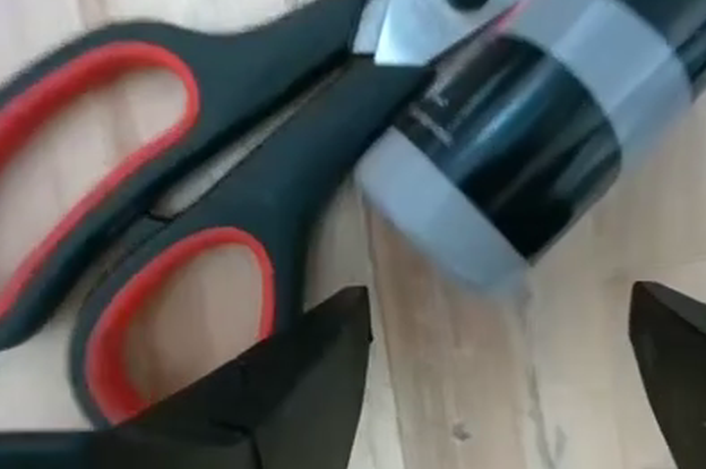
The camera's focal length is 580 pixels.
Q: How far off is the red-handled scissors at column 133, row 213 from whoever took this picture?
A: Approximately 4.2 inches.
Q: left/right distance from the fingertips to the red-handled scissors at column 133, row 213
A: Roughly 2.6 inches left for the red-handled scissors at column 133, row 213.
Q: Need the vertical delta between the gripper's pointing axis and the red-handled scissors at column 133, row 213 in gripper coordinates.
A: 0.7 inches up relative to the gripper axis.
